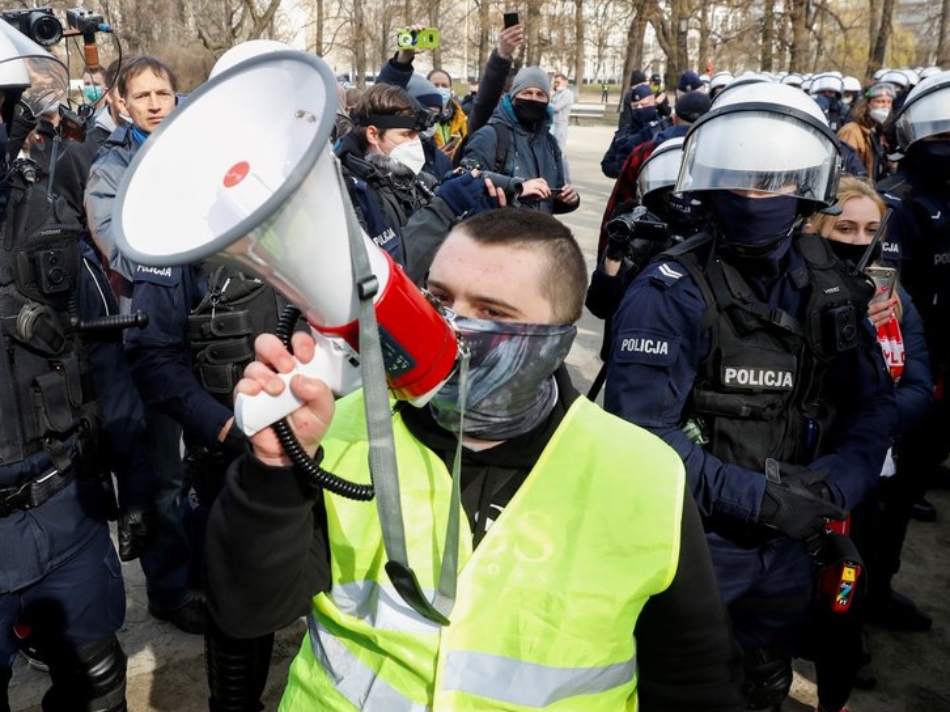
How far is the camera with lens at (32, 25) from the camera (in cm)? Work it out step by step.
Edges: (7, 10), (54, 45)
Real size ~ 23.4 cm
Apparent size = sqrt((54 - 7)**2 + (45 - 10)**2) = 59 px
Focal length ~ 880 px
Distance from the camera = focal length * real size / apparent size = 880 * 23.4 / 59 = 349.0 cm
